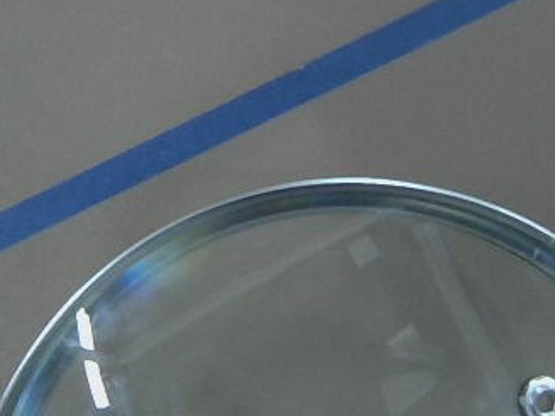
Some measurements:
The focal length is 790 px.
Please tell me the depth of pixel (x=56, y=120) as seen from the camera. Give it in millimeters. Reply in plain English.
227 mm or so.
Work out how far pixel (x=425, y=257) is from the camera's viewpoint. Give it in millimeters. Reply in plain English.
206 mm, roughly.
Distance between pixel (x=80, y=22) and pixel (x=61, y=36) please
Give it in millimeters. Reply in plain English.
They're about 7 mm apart.
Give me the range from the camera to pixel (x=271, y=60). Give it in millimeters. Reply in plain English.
Estimated at 223 mm.
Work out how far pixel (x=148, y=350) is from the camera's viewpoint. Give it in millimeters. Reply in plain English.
I'd estimate 212 mm.
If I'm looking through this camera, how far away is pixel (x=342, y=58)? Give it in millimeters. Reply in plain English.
Approximately 221 mm.
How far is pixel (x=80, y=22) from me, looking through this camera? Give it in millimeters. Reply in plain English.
About 226 mm.
